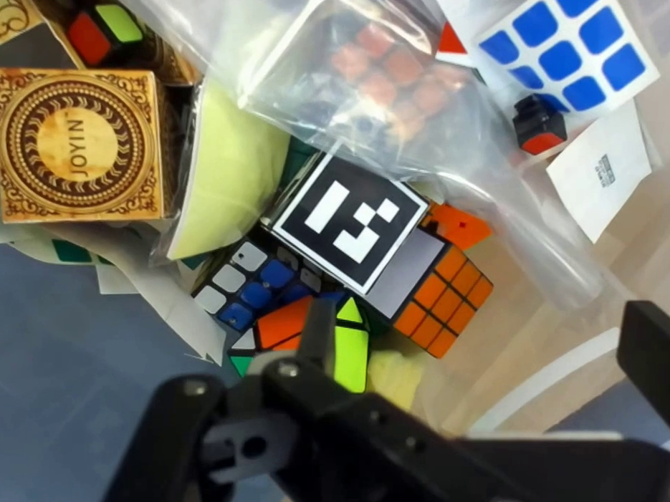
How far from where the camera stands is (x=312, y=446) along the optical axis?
10.0cm

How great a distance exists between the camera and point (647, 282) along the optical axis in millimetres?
458

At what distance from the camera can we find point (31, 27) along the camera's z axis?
0.20 metres

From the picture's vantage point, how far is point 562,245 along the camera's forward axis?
0.25m

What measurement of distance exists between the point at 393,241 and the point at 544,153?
0.295 feet

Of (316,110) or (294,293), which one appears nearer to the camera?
(316,110)

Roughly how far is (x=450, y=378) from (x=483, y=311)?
0.07 meters

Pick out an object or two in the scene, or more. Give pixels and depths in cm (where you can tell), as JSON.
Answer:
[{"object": "JOYIN box", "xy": [78, 145], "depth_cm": 20.8}, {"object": "crumpled clear plastic bag", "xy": [469, 160]}, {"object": "orange-sided cube", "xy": [445, 303], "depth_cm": 29.3}]

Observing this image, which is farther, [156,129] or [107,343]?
[107,343]

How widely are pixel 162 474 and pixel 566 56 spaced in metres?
0.22

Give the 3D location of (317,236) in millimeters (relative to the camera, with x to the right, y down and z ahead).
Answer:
(-8, -7, 242)

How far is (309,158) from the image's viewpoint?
25.7cm

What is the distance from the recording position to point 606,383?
0.790 ft

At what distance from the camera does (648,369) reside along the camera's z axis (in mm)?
137

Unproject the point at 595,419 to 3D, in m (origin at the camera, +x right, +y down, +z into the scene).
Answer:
(0.121, 0.079, 0.235)

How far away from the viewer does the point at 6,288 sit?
0.823ft

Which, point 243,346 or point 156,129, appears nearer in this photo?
point 156,129

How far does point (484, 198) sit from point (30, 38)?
7.47 inches
